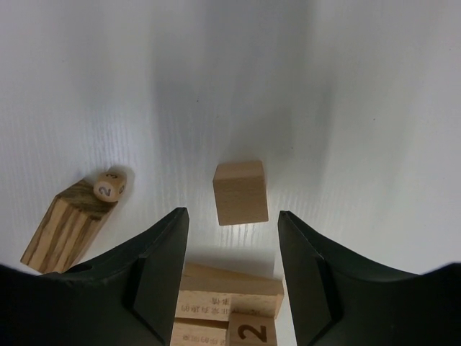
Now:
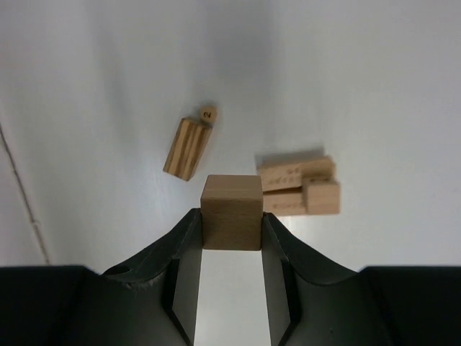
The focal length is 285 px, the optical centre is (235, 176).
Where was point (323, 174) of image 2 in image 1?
[262, 314]
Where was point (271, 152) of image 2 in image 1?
[200, 253]
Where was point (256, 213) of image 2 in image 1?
moved
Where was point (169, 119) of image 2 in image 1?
[51, 175]
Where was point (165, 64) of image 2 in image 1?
[50, 91]
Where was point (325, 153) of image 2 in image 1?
[275, 273]
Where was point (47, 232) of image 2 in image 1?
out of view
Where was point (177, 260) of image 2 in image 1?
on the gripper
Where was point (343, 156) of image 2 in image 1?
hidden
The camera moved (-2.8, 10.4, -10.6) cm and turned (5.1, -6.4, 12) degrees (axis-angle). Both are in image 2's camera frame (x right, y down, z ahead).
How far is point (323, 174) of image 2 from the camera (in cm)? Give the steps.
In image 1: (262, 314)
Lens distortion: small
Corrected for the turn = (262, 314) rotated by (-5.1, 6.4, -12) degrees = (330, 337)
Shift in y = 337 − 174 = 163 px
Pixels from centre = 337 − 176 = 161 px
Depth = (focal length × move down − pixels from centre × move ahead) / shift = (285 × 10.4 − 161 × (-10.6)) / 163 = (2964 − (-1706.6)) / 163 = 4670.6 / 163 = 28.7 cm
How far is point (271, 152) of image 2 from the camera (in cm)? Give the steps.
In image 1: (200, 253)
Lens distortion: small
Corrected for the turn = (200, 253) rotated by (-5.1, 6.4, -12) degrees = (251, 283)
Shift in y = 283 − 152 = 131 px
Pixels from centre = 283 − 176 = 107 px
Depth = (focal length × move down − pixels from centre × move ahead) / shift = (285 × 10.4 − 107 × (-10.6)) / 131 = (2964 − (-1134.2)) / 131 = 4098.2 / 131 = 31.3 cm
